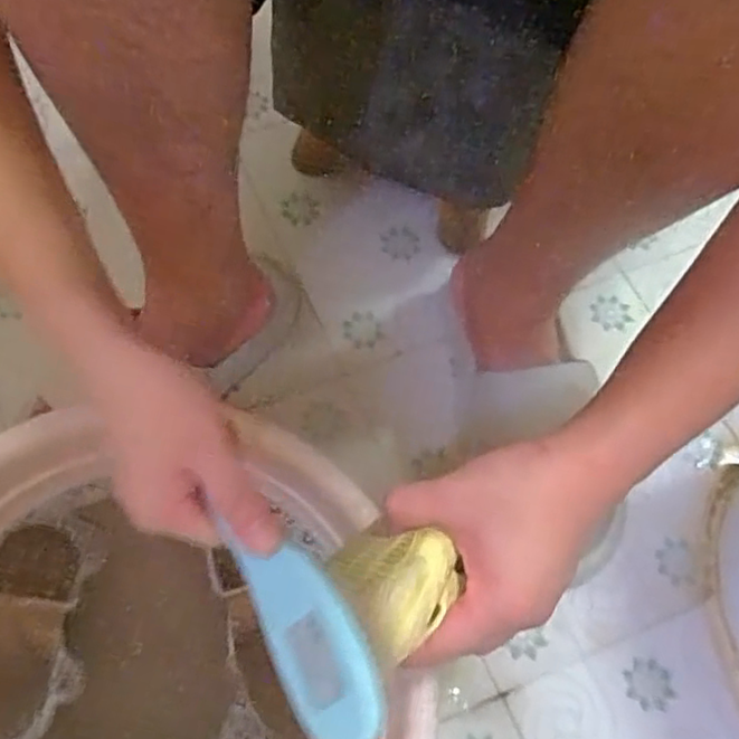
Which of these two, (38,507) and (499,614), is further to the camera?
(38,507)

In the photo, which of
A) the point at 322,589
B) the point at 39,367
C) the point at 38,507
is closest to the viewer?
the point at 322,589

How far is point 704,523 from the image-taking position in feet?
2.044

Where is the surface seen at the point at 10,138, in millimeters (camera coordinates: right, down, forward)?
(-172, -108, 334)

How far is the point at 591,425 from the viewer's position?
0.358 metres

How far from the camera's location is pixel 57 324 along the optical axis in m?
0.643

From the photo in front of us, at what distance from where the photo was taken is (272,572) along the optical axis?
0.334 m

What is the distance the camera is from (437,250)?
73.4 centimetres

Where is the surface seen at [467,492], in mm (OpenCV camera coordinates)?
(48, 66, 370)

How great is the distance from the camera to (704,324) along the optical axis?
0.345 meters

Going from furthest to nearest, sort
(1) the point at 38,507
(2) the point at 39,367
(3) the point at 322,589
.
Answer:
1. (2) the point at 39,367
2. (1) the point at 38,507
3. (3) the point at 322,589

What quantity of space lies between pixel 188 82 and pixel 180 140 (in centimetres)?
3.8

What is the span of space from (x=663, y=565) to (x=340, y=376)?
31.6cm

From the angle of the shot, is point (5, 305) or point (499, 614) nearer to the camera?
point (499, 614)

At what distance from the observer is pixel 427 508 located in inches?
14.80

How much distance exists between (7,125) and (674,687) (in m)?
0.591

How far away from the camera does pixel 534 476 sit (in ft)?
1.180

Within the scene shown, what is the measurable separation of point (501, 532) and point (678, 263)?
0.514 metres

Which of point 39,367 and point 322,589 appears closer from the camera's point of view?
point 322,589

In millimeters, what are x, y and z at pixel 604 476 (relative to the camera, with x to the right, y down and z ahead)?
(112, 55, 358)

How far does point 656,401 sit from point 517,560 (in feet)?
0.325

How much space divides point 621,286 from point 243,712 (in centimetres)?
51.4

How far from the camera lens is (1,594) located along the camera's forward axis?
444mm
